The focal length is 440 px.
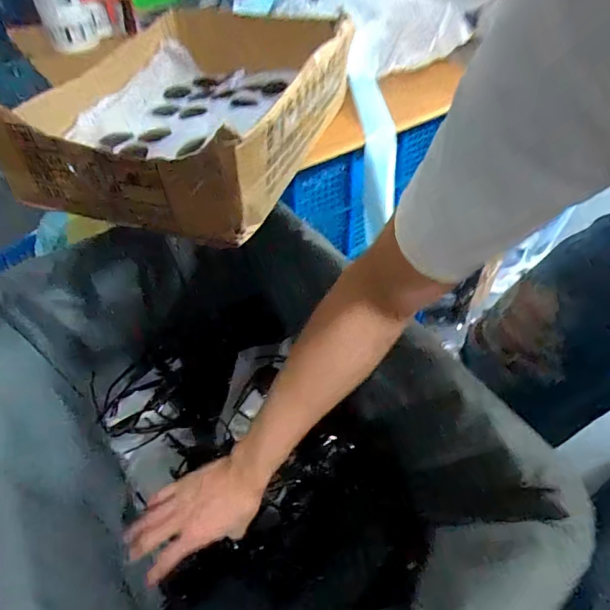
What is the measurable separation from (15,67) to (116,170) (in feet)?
6.72

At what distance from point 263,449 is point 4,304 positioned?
1.334ft

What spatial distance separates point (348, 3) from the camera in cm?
80.4

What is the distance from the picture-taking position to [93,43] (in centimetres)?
93.4

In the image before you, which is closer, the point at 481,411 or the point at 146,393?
the point at 481,411

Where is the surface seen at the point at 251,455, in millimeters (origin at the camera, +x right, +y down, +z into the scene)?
(-54, 153, 441)

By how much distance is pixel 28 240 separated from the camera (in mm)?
1110

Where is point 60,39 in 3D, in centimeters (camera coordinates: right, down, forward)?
(-49.3, -53.3, 87.6)

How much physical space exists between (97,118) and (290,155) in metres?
0.29

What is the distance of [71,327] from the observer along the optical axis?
661 millimetres

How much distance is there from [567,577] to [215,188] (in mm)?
442

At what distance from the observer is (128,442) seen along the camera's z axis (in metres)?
0.73

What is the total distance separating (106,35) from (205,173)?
77.9 centimetres

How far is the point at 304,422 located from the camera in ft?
1.41

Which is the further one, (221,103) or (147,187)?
(221,103)

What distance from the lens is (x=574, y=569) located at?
345mm

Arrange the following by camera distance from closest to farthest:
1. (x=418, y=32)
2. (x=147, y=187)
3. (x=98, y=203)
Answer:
(x=147, y=187) → (x=98, y=203) → (x=418, y=32)

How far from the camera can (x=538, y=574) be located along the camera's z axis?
0.34 metres

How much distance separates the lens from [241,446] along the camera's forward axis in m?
0.44

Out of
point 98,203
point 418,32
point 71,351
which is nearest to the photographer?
point 98,203

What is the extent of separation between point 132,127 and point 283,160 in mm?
281

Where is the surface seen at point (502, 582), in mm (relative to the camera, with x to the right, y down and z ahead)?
(153, 216, 341)

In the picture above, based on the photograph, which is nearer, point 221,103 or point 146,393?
point 221,103
